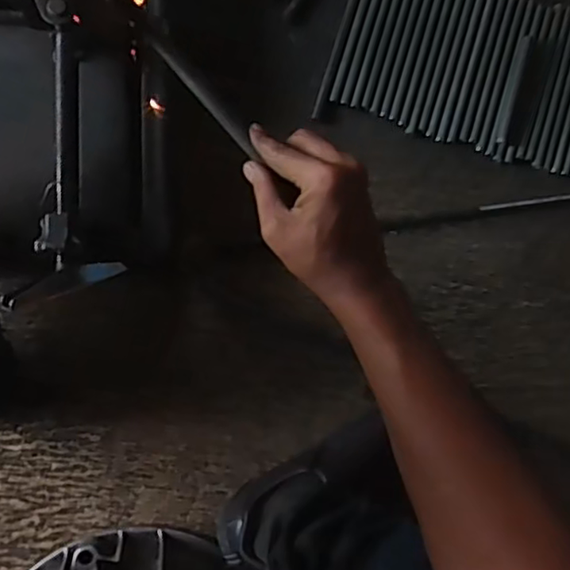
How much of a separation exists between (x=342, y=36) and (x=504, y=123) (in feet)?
0.70

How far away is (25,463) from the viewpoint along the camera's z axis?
2.052ft

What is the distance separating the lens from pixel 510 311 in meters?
0.70

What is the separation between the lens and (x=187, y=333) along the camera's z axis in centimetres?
65.3

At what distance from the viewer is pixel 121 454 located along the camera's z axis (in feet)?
2.10

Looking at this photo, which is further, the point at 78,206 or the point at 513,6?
the point at 513,6

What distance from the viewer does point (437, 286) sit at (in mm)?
697

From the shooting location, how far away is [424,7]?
72.0cm

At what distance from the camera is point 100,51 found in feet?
1.94

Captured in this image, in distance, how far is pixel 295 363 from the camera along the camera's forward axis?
2.157 feet

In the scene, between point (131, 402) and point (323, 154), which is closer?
point (323, 154)

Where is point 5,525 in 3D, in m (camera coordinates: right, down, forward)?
(-0.287, 0.246, 0.619)

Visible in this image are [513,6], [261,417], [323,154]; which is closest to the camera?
[323,154]

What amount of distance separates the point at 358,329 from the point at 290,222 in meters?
0.08

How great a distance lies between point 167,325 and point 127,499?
187 millimetres

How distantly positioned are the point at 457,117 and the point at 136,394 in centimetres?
48.3

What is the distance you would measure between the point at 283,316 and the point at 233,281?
6.6 centimetres

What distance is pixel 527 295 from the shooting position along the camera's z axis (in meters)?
0.71

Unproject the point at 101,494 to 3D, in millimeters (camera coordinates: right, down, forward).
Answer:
(-192, 219, 631)

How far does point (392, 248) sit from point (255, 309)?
0.575 feet

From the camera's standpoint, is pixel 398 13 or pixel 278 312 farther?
pixel 398 13

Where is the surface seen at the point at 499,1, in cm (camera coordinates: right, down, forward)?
(25.9, -34.1, 72.7)

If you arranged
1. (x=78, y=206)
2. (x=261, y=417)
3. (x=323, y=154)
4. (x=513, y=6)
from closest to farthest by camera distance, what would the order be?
(x=323, y=154) → (x=78, y=206) → (x=261, y=417) → (x=513, y=6)
